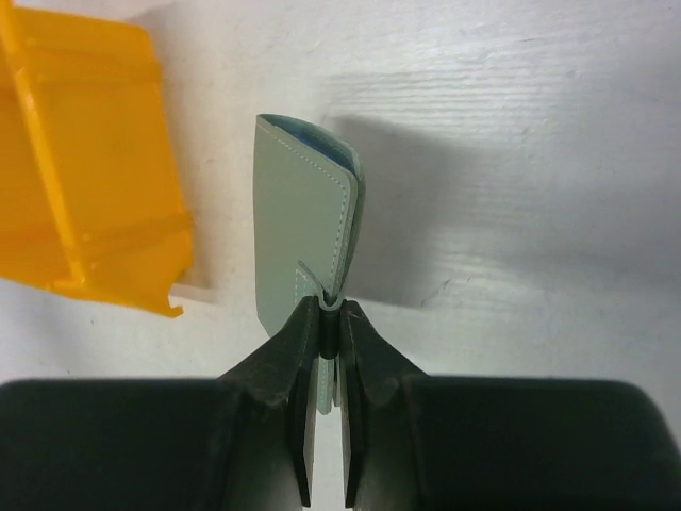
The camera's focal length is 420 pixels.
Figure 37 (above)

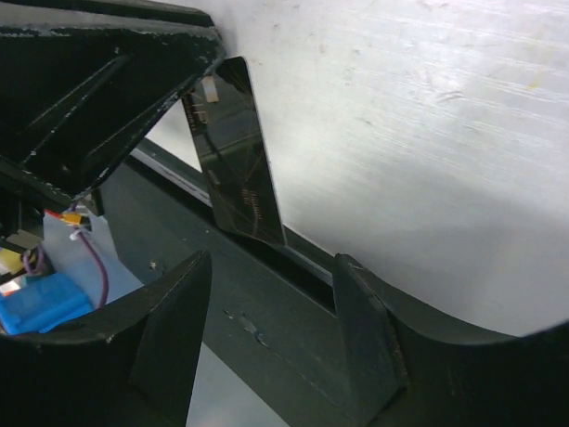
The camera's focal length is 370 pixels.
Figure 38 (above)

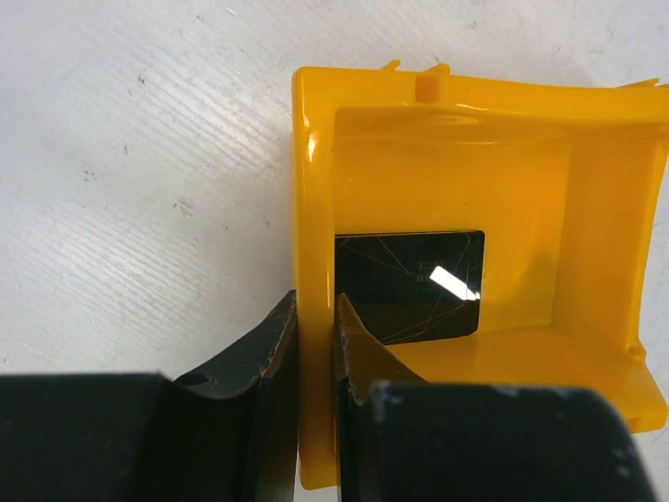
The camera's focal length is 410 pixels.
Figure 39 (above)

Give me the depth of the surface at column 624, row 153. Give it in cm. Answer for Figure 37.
Approximately 15.1 cm.
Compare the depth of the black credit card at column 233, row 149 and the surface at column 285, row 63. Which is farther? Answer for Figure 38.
The farther one is the black credit card at column 233, row 149.
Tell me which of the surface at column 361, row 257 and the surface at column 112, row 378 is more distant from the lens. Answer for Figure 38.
I'd go with the surface at column 361, row 257.
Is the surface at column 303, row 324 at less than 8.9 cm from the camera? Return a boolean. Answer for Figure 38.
False
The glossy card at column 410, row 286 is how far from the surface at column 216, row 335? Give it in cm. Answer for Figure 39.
I get 9.6 cm.
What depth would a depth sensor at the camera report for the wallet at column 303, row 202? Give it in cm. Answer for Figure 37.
Depth: 14.5 cm.
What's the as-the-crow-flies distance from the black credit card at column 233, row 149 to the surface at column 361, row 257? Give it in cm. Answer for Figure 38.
About 7.5 cm, straight-line.
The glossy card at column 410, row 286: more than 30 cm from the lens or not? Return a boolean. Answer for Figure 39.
False
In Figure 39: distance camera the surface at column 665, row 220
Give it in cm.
It's roughly 23.4 cm from the lens.
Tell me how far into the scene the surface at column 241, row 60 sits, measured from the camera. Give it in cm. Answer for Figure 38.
Approximately 14.1 cm.
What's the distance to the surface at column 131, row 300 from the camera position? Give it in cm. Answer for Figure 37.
Looks like 23.5 cm.
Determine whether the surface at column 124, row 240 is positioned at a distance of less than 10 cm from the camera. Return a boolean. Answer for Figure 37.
False
